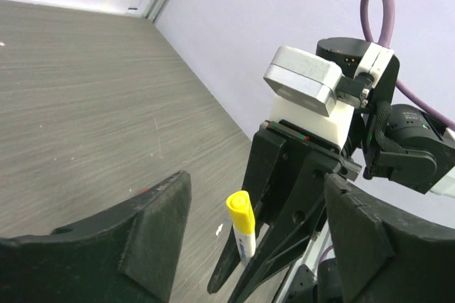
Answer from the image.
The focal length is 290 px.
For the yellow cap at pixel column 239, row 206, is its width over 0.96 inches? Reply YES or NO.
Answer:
NO.
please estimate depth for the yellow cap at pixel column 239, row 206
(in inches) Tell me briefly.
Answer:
Somewhere near 5.6 inches.
